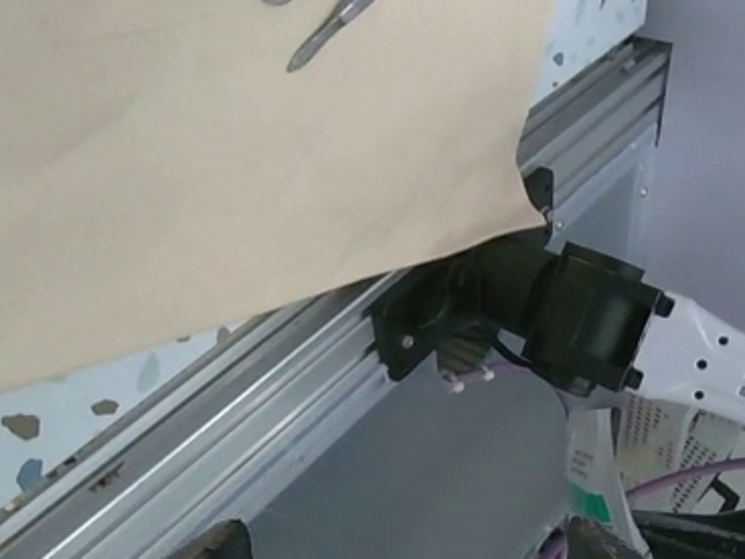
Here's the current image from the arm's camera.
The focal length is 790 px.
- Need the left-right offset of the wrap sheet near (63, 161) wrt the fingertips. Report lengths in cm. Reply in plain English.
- Lining my fingers up with the wrap sheet near (63, 161) takes a sideways move of 13.8 centimetres to the left.
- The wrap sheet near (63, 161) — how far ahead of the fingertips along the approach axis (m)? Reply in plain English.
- Along the tool axis, the wrap sheet near (63, 161) sits beyond the tool tip by 0.183 metres.
